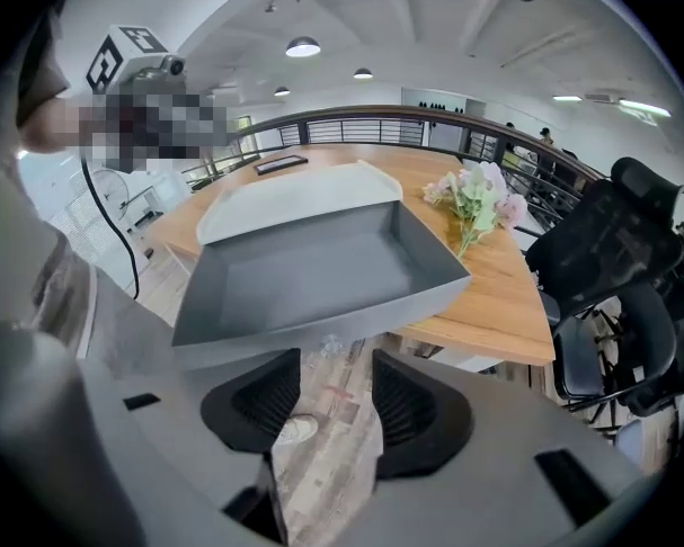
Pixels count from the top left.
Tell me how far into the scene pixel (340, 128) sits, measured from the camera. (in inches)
194

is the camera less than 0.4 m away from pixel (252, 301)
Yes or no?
yes

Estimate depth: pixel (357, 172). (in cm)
24

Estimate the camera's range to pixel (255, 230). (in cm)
17

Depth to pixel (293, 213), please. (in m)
0.18

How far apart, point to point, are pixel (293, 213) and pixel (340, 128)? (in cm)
692

